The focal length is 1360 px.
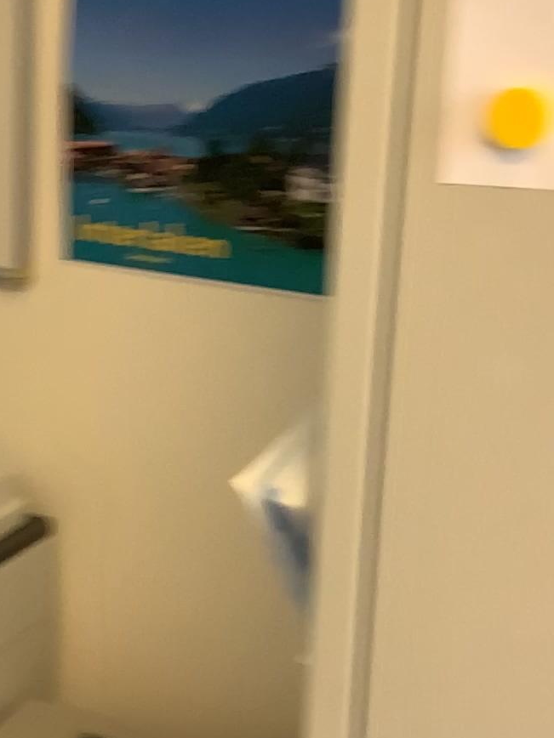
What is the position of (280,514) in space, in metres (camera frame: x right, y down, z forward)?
(0.00, 0.11, 1.00)

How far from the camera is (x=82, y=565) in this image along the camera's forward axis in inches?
58.1

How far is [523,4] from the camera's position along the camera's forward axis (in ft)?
2.15

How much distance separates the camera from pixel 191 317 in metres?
1.36

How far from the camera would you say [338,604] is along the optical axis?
30.5 inches

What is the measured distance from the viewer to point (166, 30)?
1294mm

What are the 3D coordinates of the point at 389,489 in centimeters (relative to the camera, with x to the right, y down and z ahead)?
(6, 7, 75)

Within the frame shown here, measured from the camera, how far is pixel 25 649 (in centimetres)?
140

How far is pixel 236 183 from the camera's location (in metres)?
1.31

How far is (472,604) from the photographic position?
741 mm

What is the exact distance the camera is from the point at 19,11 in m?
1.34

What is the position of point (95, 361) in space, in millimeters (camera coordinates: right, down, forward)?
(-191, -7, 1423)
